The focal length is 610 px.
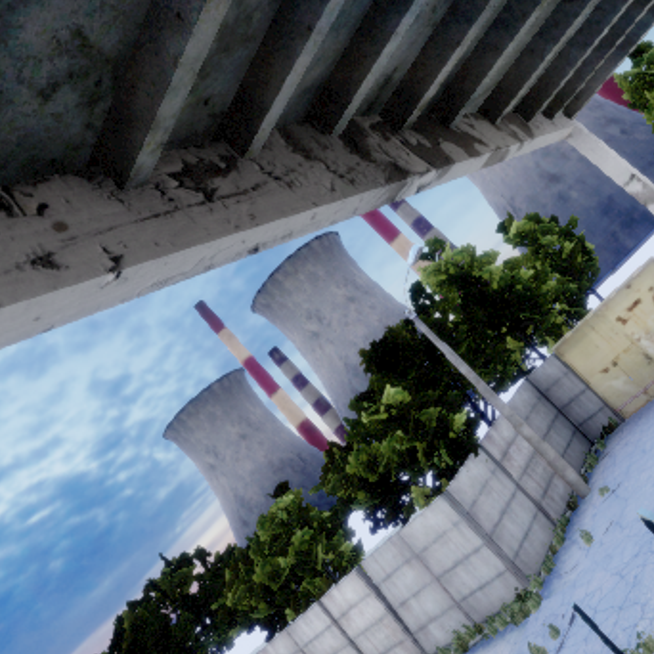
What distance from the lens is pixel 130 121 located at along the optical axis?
3.00m

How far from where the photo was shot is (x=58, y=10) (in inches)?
93.0

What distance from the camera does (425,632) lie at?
2294 centimetres

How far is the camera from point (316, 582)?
1102 inches

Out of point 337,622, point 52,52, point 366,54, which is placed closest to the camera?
point 52,52

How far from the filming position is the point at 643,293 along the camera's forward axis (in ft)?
73.9

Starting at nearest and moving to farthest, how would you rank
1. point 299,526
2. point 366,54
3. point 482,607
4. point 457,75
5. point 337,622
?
point 366,54, point 457,75, point 482,607, point 337,622, point 299,526

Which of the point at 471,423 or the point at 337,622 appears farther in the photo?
the point at 337,622

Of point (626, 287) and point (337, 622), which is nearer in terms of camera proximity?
point (626, 287)

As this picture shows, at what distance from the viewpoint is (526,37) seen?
652 centimetres

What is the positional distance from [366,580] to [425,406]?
20.8ft

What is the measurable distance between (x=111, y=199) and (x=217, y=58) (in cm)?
103

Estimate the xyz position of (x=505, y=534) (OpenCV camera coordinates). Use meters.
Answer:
(5.76, 6.35, 20.49)

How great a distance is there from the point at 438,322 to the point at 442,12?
21.6 metres

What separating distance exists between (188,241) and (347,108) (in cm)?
209

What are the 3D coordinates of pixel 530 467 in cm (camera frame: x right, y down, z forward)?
(754, 493, 2314)

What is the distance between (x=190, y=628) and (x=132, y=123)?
38856 mm

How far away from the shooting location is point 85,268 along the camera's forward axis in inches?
110

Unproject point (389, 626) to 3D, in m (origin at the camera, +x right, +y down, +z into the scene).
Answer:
(2.35, 10.28, 23.83)

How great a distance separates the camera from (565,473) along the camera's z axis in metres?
22.1

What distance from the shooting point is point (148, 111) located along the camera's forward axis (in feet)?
9.55

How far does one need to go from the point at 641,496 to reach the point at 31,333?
19.0 meters

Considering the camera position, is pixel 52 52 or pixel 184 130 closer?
pixel 52 52
